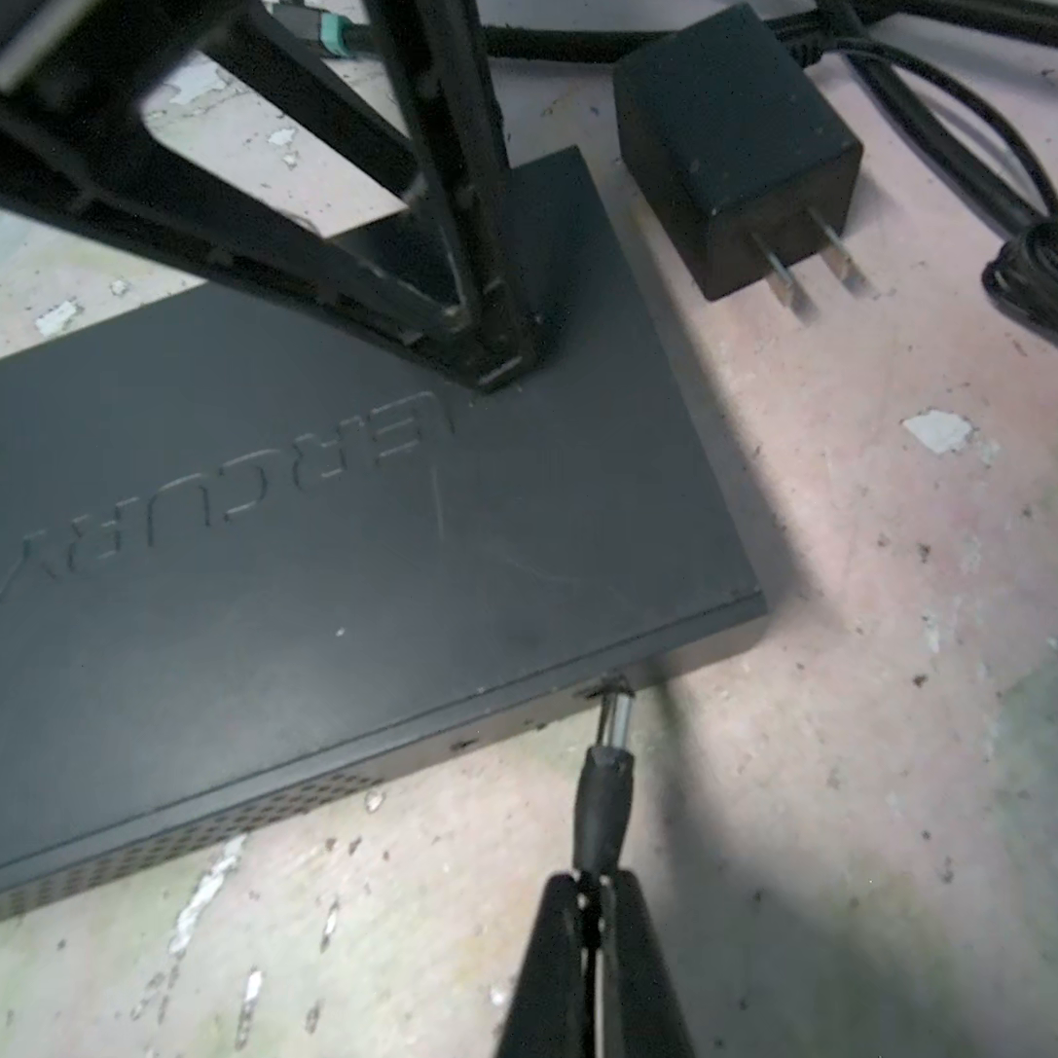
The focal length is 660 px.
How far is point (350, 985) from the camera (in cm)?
11.4
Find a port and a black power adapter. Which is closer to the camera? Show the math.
Port: at (596, 690), depth ≈ 11.1 cm
Black power adapter: at (737, 147), depth ≈ 13.3 cm
Depths: 11.1 < 13.3
Closer to the camera: port
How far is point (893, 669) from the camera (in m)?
0.119
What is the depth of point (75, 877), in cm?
11.1
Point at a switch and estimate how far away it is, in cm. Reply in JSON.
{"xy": [282, 546], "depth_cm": 11.9}
